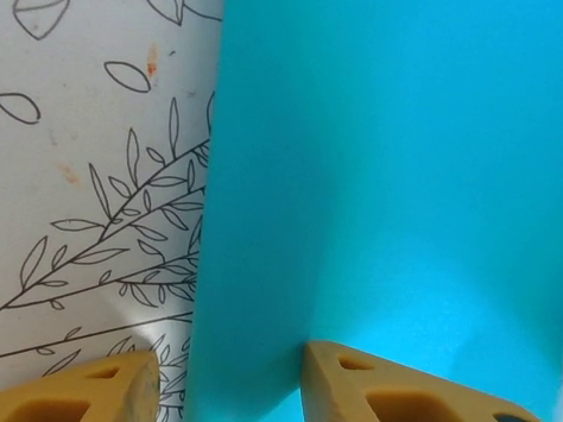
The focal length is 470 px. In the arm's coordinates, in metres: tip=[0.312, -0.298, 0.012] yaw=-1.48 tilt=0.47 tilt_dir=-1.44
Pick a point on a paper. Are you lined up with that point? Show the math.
Paper: pixel (30, 48)
Spot straight below the gripper: (226, 365)
Error right in the picture ≈ -0.025 m
Error up in the picture ≈ 0.064 m
Picture right, in the arm's axes = (cos(yaw), sin(yaw)) = (cos(-1.48), sin(-1.48)) = (0.091, -0.996)
Picture up, in the arm's axes = (-sin(yaw), cos(yaw)) = (0.996, 0.091)
Move = error right · picture right + error up · picture up = -0.025 · (0.091, -0.996) + 0.064 · (0.996, 0.091) = (0.061, 0.031) m
Goal = tip + move = (0.312, -0.298) + (0.061, 0.031) = (0.373, -0.267) m
Length of the move = √(0.061² + 0.031²) = 0.068 m
Lined up (within 0.02 m)? 0.068 ≥ 0.02, so no
